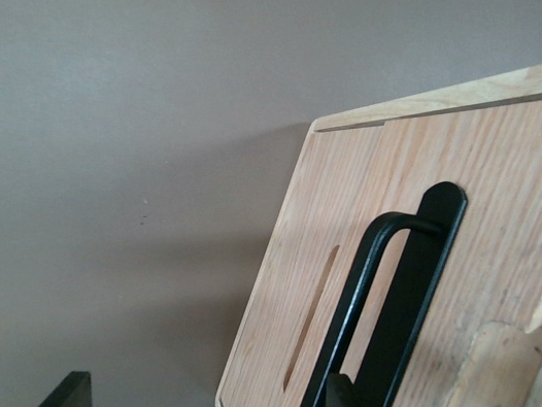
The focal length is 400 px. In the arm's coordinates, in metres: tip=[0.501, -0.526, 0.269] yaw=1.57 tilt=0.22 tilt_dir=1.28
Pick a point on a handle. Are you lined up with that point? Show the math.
Handle: pixel (397, 278)
Spot straight below the gripper: (169, 225)
Offset right in the picture ≈ 0.099 m
Offset up in the picture ≈ 0.019 m (as if seen from straight overhead; perspective puts the point's pixel below the landing spot)
Picture right, in the arm's axes = (cos(yaw), sin(yaw)) = (cos(1.57), sin(1.57)) = (0.001, 1.000)
Picture up, in the arm's axes = (-sin(yaw), cos(yaw)) = (-1.000, 0.001)
Move = offset right * picture right + offset up * picture up = 0.099 * (0.001, 1.000) + 0.019 * (-1.000, 0.001) = (-0.019, 0.099) m
Goal = tip + move = (0.501, -0.526) + (-0.019, 0.099) = (0.482, -0.427) m
Distance to move = sqrt((-0.019)^2 + 0.099^2) = 0.101 m
Lined up (within 0.02 m)? 0.101 >= 0.02, so no
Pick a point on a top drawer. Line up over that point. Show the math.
Top drawer: pixel (481, 174)
Spot straight below the gripper: (169, 225)
Offset right in the picture ≈ 0.126 m
Offset up in the picture ≈ 0.071 m
Picture right, in the arm's axes = (cos(yaw), sin(yaw)) = (cos(1.57), sin(1.57)) = (0.001, 1.000)
Picture up, in the arm's axes = (-sin(yaw), cos(yaw)) = (-1.000, 0.001)
Move = offset right * picture right + offset up * picture up = 0.126 * (0.001, 1.000) + 0.071 * (-1.000, 0.001) = (-0.071, 0.126) m
Goal = tip + move = (0.501, -0.526) + (-0.071, 0.126) = (0.430, -0.400) m
Distance to move = sqrt((-0.071)^2 + 0.126^2) = 0.145 m
Already lined up (within 0.02 m)? 0.145 >= 0.02, so no
